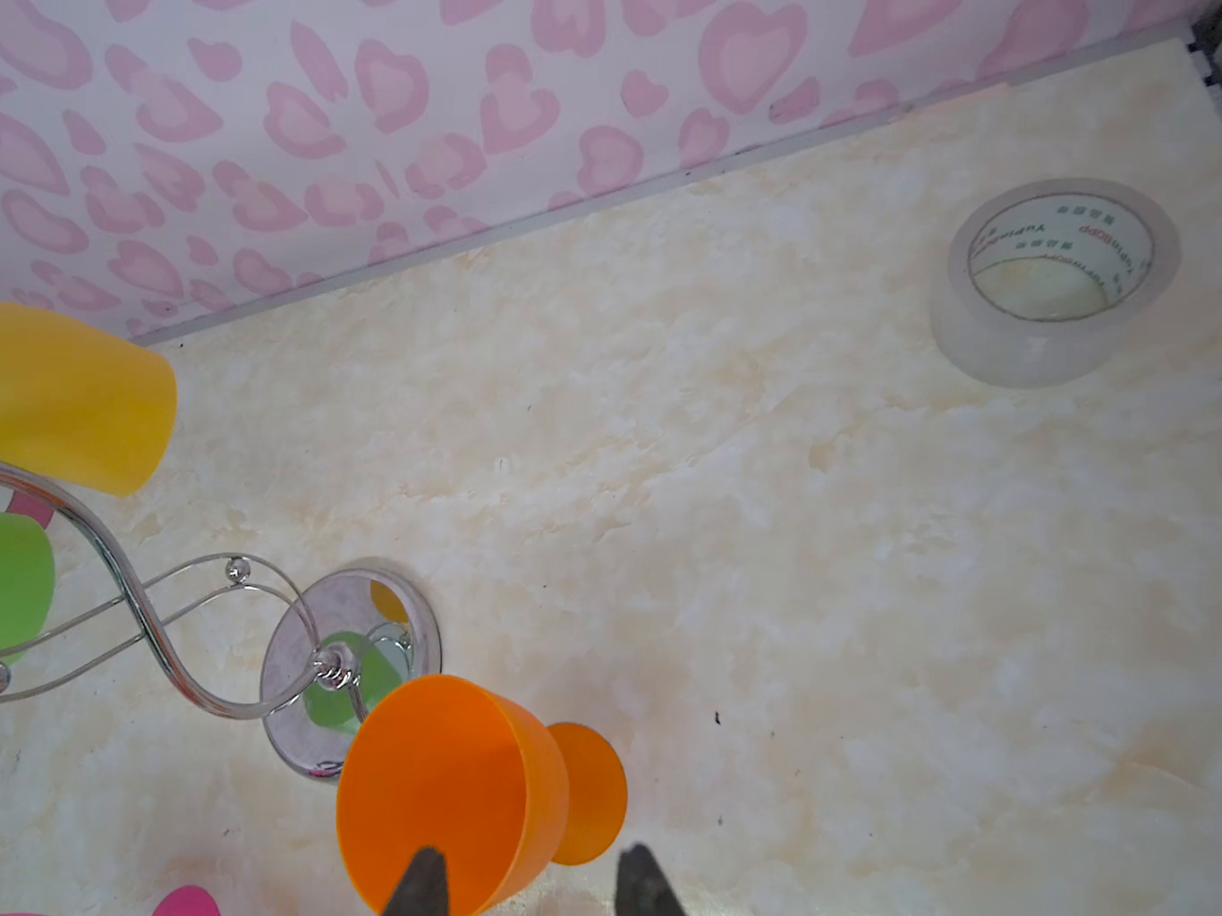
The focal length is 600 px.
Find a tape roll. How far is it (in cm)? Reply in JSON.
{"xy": [1063, 258], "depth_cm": 36.3}
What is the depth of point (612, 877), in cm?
34.4
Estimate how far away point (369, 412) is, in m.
0.533
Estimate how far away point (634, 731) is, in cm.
36.6
